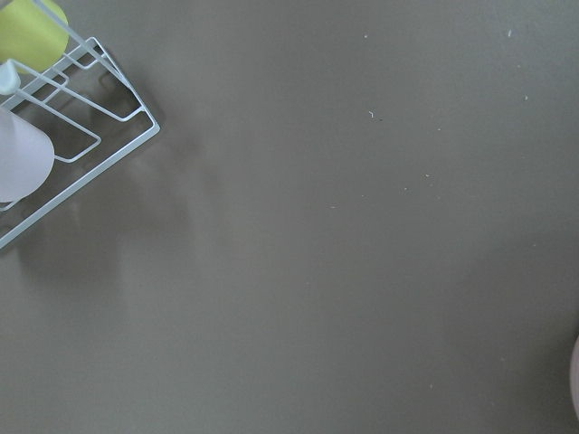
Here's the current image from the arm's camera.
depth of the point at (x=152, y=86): 0.458 metres
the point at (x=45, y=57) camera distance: 0.370 metres
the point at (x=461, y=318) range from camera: 0.400 metres
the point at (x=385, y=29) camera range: 0.442 metres
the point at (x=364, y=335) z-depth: 0.406 metres
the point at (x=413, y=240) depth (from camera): 0.413 metres
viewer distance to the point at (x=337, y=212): 0.423 metres
